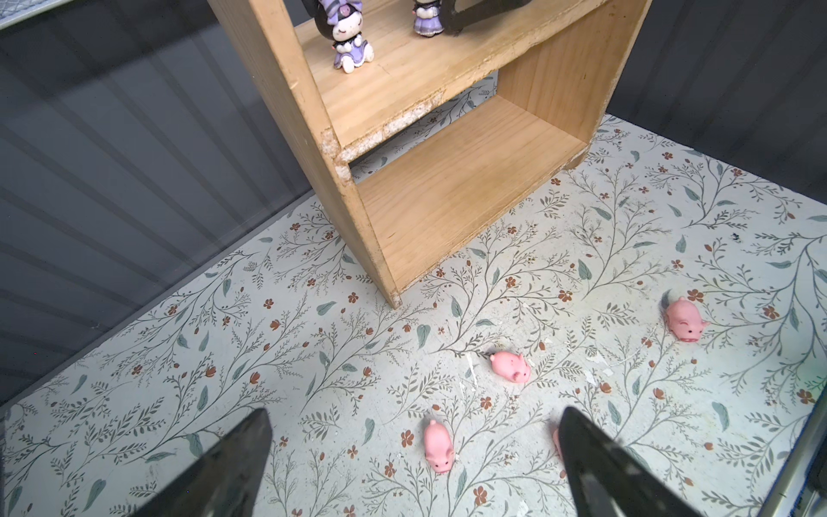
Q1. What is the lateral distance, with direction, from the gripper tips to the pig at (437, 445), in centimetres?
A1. Centering the tool tip on the pig at (437, 445) calls for a sideways translation of 2.9 cm to the right.

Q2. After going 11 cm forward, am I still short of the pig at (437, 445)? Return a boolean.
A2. True

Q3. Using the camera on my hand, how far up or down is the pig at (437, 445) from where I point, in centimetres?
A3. In gripper coordinates, the vertical delta from the gripper's pointing axis to the pig at (437, 445) is 23.2 cm down.

